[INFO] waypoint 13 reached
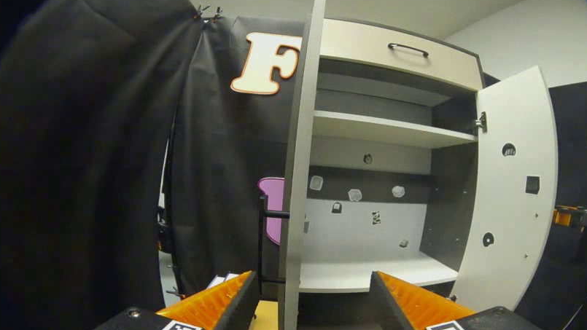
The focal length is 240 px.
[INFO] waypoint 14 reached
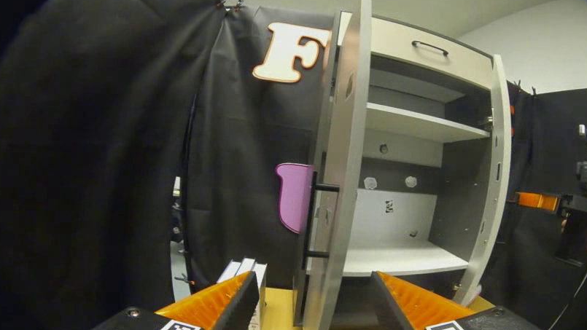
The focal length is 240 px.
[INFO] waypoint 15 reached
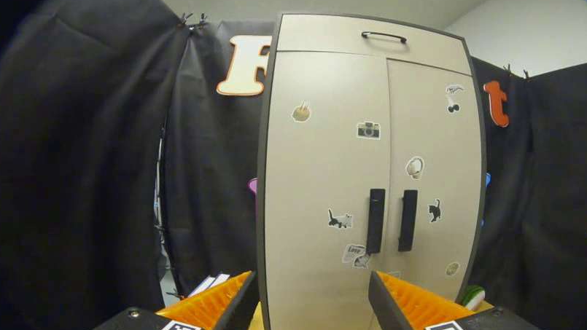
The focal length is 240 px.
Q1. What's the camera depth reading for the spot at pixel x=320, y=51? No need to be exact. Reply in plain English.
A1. Maybe 0.47 meters.

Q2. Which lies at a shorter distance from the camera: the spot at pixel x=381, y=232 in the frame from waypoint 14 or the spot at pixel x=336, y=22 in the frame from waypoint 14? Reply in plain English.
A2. The spot at pixel x=336, y=22 in the frame from waypoint 14 is nearer the lens.

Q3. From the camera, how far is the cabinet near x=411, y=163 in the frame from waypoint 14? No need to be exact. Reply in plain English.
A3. 0.75 meters or so.

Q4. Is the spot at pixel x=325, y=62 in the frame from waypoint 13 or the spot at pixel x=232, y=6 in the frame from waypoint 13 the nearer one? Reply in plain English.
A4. The spot at pixel x=325, y=62 in the frame from waypoint 13, I think.

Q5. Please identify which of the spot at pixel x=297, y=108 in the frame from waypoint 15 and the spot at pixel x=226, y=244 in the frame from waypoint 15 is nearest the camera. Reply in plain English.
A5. Looks like the spot at pixel x=297, y=108 in the frame from waypoint 15.

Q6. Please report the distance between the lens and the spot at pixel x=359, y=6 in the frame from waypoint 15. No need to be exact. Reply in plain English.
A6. The camera is 1.53 meters from the spot at pixel x=359, y=6 in the frame from waypoint 15.

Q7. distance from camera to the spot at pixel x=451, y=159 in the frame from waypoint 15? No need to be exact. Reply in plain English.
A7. I'd estimate 0.43 meters.

